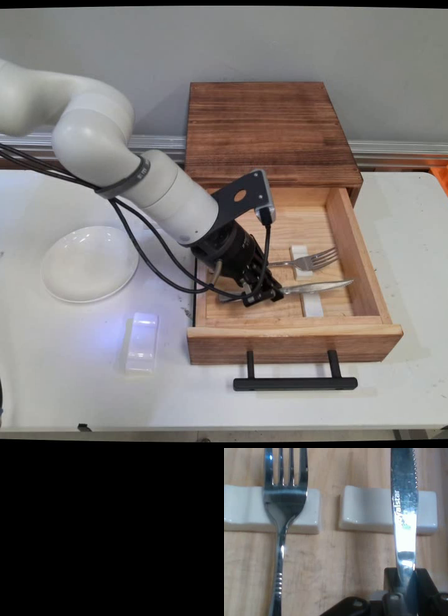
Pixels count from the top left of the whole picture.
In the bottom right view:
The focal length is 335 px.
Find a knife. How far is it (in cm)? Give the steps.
Pixel: (402, 505)
Edge pixels: (391, 496), (417, 495)
Apparent span = sqrt((417 - 391)^2 + (496 - 495)^2) = 26 px
Actual span: about 1.4 cm
Distance from the camera = focal length * actual span / apparent span = 335 * 1.4 / 26 = 18.0 cm
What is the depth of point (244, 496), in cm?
24.9
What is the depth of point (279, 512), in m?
0.24
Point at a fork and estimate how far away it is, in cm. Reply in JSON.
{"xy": [283, 510], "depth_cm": 24.0}
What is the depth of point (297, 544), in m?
0.26
